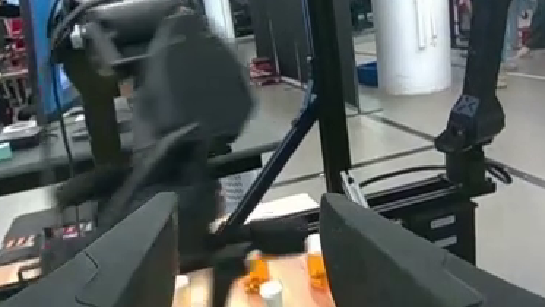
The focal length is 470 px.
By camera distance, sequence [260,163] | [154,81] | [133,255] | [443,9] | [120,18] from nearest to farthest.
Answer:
[133,255], [154,81], [120,18], [260,163], [443,9]

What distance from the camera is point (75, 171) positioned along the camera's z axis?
2.993ft

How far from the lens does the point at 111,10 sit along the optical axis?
340 millimetres

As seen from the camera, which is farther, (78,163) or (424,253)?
(78,163)

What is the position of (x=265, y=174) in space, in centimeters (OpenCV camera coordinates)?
(-1.4, 3.2, 74.8)

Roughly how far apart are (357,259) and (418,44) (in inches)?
175.81

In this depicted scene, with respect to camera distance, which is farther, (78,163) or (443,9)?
(443,9)

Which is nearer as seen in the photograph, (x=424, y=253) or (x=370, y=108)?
(x=424, y=253)

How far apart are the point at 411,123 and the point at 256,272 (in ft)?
11.20

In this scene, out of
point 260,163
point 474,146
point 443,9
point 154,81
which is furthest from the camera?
point 443,9

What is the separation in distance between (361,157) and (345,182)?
2.63 m

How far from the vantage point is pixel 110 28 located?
1.093 ft

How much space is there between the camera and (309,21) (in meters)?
0.70

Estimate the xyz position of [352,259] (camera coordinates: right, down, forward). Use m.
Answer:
(0.014, 0.019, 0.089)

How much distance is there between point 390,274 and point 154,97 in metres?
0.22

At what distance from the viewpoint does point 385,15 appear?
4.26 m

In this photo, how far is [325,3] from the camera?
2.278 feet

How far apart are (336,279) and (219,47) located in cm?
21.1

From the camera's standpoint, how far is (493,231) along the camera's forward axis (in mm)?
2320

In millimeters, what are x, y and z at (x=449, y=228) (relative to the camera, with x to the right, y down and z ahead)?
(296, 127, 859)

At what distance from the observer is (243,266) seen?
0.33m

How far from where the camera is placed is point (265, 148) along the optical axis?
109.0 centimetres

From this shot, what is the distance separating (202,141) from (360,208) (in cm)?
18.8
